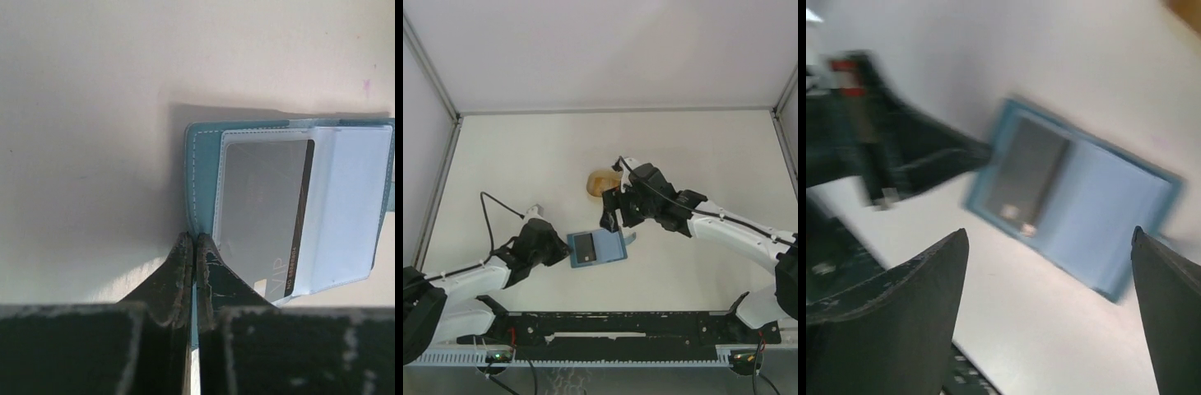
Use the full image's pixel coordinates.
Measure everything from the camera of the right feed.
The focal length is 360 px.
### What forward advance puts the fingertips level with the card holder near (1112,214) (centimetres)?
About 7.9 cm along the axis.

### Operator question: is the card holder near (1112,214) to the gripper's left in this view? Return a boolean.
False

